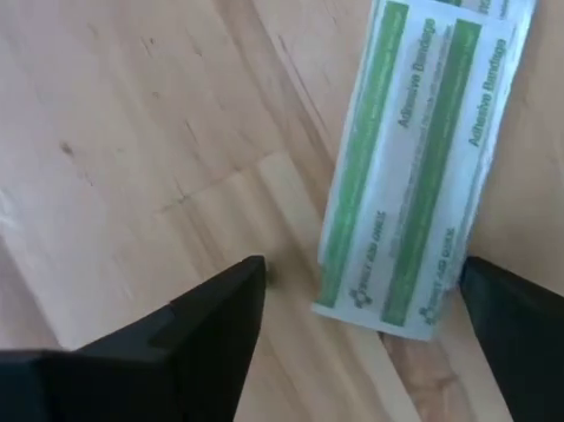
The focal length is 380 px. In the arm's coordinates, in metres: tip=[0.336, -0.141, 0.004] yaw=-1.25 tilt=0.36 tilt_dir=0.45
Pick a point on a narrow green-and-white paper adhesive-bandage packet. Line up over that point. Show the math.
Narrow green-and-white paper adhesive-bandage packet: pixel (443, 54)
Where the gripper would land: (374, 279)
Error right in the picture ≈ 0.018 m
Error up in the picture ≈ 0.061 m
Picture right, in the arm's axes = (cos(yaw), sin(yaw)) = (cos(-1.25), sin(-1.25)) = (0.315, -0.949)
Picture up, in the arm's axes = (-sin(yaw), cos(yaw)) = (0.949, 0.315)
Move = error right × picture right + error up × picture up = 0.018 × (0.315, -0.949) + 0.061 × (0.949, 0.315) = (0.064, 0.002) m
New position = tip + move = (0.336, -0.141) + (0.064, 0.002) = (0.400, -0.139) m
Length of the move = √(0.064² + 0.002²) = 0.064 m
Lined up already (within 0.02 m)? 0.064 ≥ 0.02, so no
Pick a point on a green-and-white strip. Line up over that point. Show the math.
Green-and-white strip: pixel (364, 137)
Where the gripper would land: (374, 279)
Error right in the picture ≈ -0.003 m
Error up in the picture ≈ 0.040 m
Picture right, in the arm's axes = (cos(yaw), sin(yaw)) = (cos(-1.25), sin(-1.25)) = (0.315, -0.949)
Picture up, in the arm's axes = (-sin(yaw), cos(yaw)) = (0.949, 0.315)
Move = error right × picture right + error up × picture up = -0.003 × (0.315, -0.949) + 0.040 × (0.949, 0.315) = (0.037, 0.015) m
New position = tip + move = (0.336, -0.141) + (0.037, 0.015) = (0.373, -0.126) m
Length of the move = √(0.037² + 0.015²) = 0.040 m
Lined up already (within 0.02 m)? 0.040 ≥ 0.02, so no
